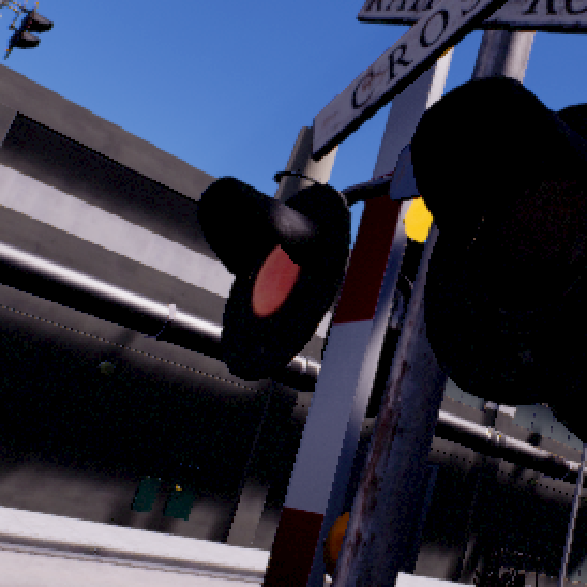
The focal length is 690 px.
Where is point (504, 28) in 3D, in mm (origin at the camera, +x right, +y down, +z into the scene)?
(717, -900, 2229)

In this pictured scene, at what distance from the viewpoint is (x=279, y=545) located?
231cm

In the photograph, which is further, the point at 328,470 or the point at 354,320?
the point at 354,320

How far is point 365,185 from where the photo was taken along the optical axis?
2.52m

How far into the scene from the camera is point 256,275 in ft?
8.89

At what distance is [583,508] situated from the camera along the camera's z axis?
32.8m

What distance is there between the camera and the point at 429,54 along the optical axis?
8.05 feet

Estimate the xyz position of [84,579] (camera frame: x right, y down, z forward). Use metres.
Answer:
(-3.98, 5.73, 15.00)

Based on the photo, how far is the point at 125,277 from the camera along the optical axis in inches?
872

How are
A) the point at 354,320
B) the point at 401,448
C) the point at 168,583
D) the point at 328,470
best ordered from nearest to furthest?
the point at 401,448 < the point at 328,470 < the point at 354,320 < the point at 168,583

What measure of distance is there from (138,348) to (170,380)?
4.62ft

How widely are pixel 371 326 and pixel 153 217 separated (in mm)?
20900

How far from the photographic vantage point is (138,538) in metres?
20.1

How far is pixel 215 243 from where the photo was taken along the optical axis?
268 cm

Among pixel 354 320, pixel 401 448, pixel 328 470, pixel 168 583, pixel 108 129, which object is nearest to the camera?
pixel 401 448

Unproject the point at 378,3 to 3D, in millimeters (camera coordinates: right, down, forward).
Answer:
(397, -1314, 3095)

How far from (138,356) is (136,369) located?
1.27 feet

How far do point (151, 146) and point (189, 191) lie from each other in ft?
5.64

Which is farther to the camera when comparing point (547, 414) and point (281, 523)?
point (547, 414)

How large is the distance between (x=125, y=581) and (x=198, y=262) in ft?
34.3

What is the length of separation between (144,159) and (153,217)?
69.1 inches

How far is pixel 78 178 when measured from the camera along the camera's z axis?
71.0 feet

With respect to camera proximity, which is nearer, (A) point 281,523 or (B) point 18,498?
(A) point 281,523
